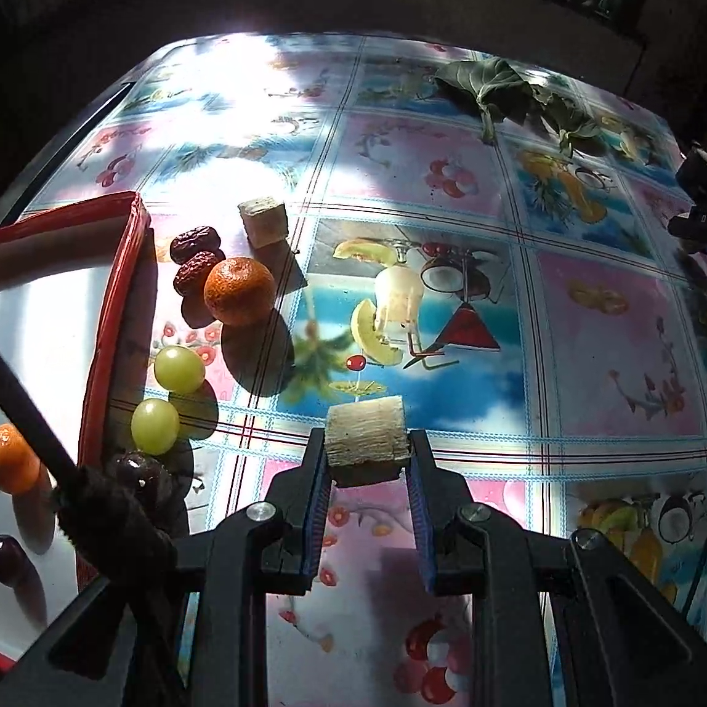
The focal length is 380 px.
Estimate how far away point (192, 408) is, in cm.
17.2
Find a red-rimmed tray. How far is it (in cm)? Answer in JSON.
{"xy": [49, 302], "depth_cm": 19.2}
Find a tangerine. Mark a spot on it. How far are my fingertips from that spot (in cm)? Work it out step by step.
Where the fingertips would meet: at (368, 441), depth ≈ 13.1 cm
Tangerine: at (241, 288), depth ≈ 17.1 cm
Forward = object depth - fingertip depth = 17.1 - 13.1 = 4.0 cm
Right of the fingertips ≈ -6.0 cm
Down from the fingertips ≈ -6.0 cm
Total distance = √(forward² + right² + down²) = √(4.0² + (-6.0)² + (-6.0)²) = 9.4 cm
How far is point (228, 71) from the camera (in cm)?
35.3
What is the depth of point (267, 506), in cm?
7.8
